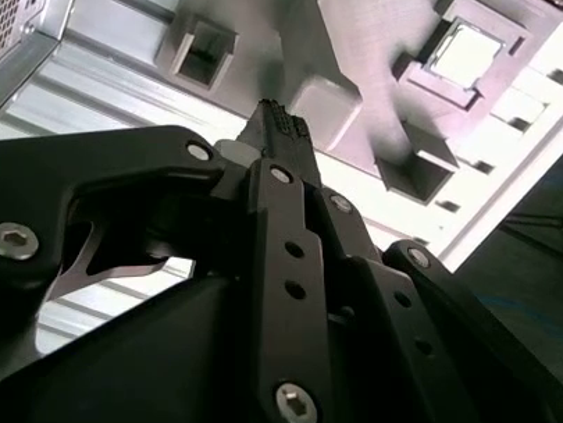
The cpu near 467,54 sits 14 inches from the camera.
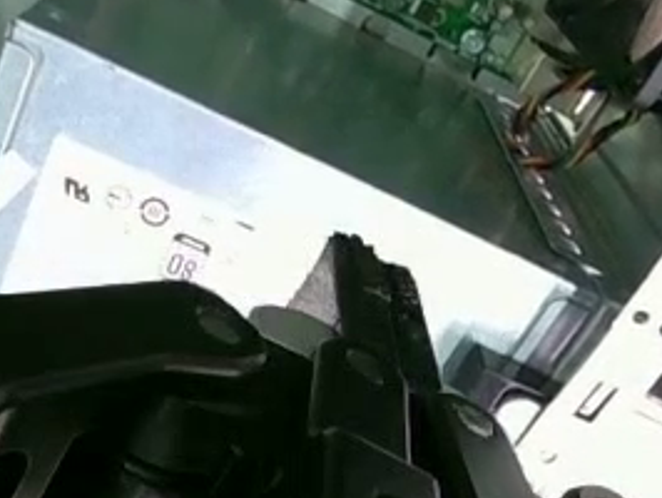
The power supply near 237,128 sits 8 inches from the camera.
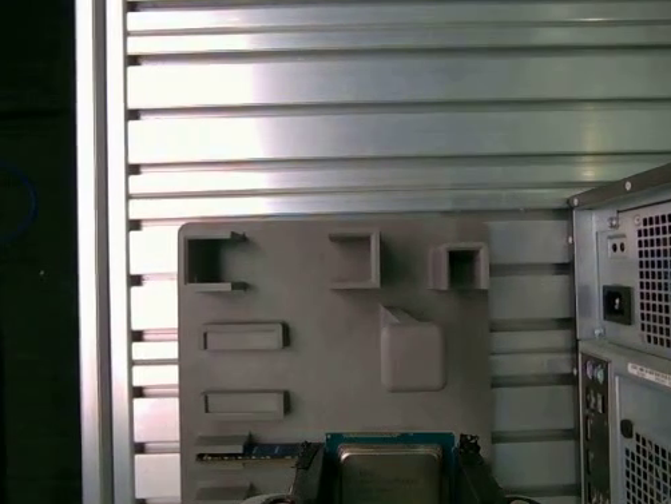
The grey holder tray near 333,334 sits 15 inches from the camera.
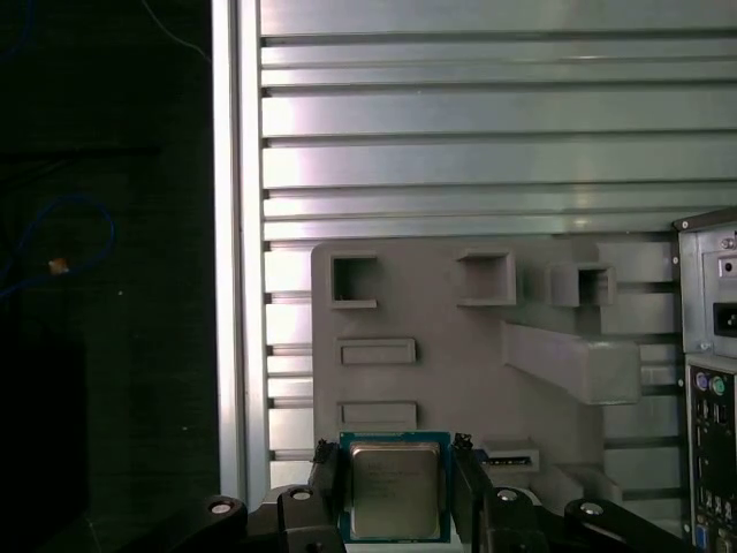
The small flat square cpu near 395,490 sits 6 inches from the camera.
